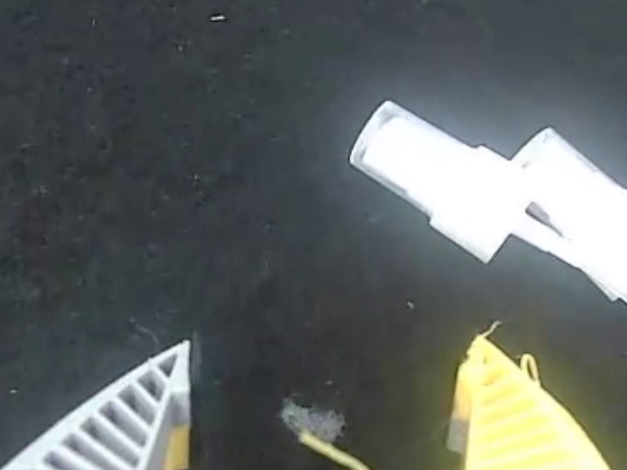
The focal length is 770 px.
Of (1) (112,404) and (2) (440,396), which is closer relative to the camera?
(1) (112,404)

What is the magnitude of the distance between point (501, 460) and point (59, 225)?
10.8 centimetres

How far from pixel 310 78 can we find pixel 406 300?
65 mm

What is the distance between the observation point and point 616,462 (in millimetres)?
173

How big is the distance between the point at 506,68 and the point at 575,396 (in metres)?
0.094

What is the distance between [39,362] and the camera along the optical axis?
0.156 metres

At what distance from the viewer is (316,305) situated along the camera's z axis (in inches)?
6.90

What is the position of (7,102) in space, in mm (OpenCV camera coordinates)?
(-72, -31, 180)

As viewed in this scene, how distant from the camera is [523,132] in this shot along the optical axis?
0.211 metres

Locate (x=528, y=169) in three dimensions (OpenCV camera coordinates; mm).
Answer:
(49, -15, 178)

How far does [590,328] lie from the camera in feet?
0.615

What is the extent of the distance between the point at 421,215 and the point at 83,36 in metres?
0.096

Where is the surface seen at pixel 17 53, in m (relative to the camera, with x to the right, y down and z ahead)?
(-0.072, -0.044, 0.186)

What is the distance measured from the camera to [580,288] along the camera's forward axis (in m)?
0.192

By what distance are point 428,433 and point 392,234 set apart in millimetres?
48

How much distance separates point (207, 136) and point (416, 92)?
2.34 inches

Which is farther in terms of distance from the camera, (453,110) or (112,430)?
(453,110)

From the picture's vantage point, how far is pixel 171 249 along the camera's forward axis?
0.173m

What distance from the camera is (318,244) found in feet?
0.597

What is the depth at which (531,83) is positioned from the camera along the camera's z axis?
0.219 m

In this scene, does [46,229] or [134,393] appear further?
[46,229]
